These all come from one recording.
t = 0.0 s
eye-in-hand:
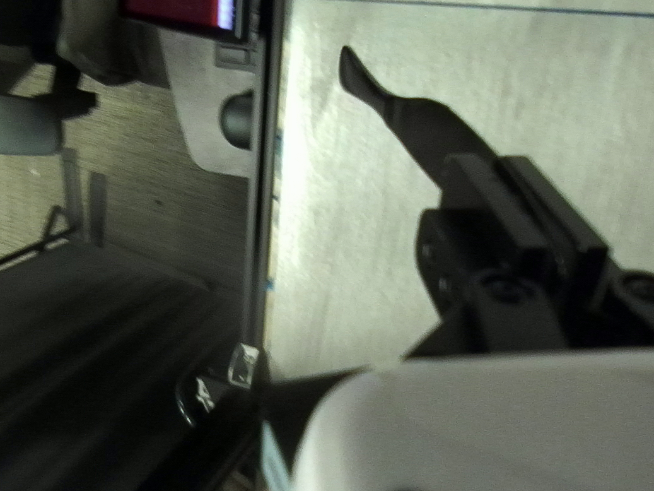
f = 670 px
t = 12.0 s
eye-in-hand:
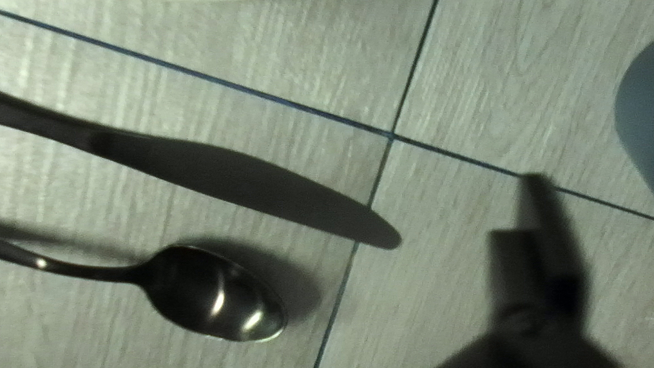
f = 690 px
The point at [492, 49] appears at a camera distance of 0.26 m.
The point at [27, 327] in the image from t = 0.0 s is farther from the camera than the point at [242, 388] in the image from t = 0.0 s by 0.71 m.
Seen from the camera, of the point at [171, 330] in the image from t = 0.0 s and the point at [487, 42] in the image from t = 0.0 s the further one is the point at [171, 330] in the image from t = 0.0 s.
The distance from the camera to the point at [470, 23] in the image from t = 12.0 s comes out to 0.26 m.
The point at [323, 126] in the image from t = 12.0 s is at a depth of 0.28 m.
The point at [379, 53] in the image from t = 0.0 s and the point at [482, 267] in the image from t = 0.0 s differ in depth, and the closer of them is the point at [482, 267] in the image from t = 0.0 s.
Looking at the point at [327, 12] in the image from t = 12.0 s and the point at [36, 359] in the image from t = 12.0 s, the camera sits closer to the point at [327, 12] in the image from t = 12.0 s.
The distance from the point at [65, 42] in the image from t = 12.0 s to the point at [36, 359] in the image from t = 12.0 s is 0.14 m.
